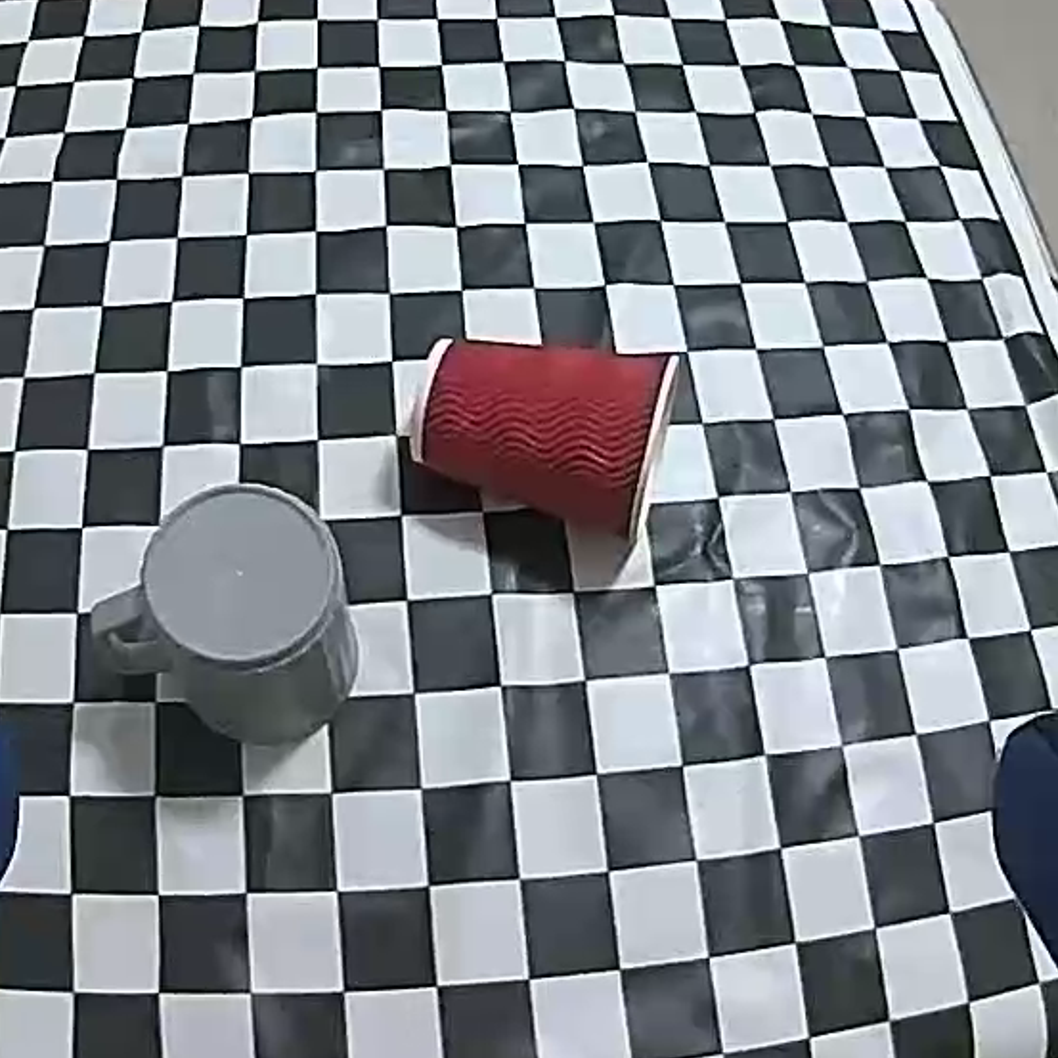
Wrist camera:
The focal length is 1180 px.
Horizontally in the camera view, the space between the red ribbed paper cup and the grey mug lies on which side of the red ribbed paper cup, right or left?

left

Suppose the grey mug and a cup placed at the exact middle of the image trade positions. Which way does the grey mug travel, left or right?

right

